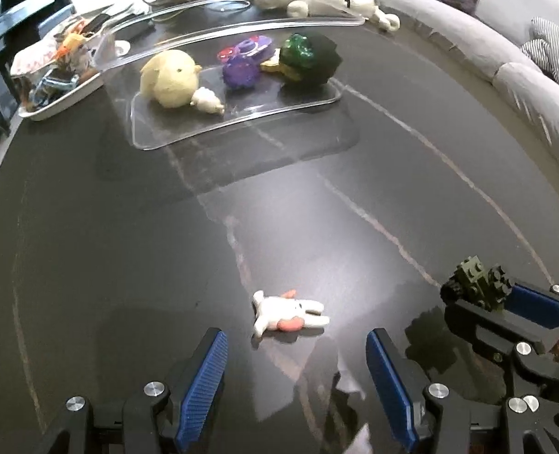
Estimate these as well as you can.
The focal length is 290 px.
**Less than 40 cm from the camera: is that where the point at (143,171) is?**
Yes

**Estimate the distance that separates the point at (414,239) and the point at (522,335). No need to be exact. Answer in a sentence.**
A straight line from the point at (414,239) to the point at (522,335) would be 12 cm long.

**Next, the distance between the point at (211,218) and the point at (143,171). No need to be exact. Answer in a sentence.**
Measured in 3D, the distance from the point at (211,218) to the point at (143,171) is 8 cm.

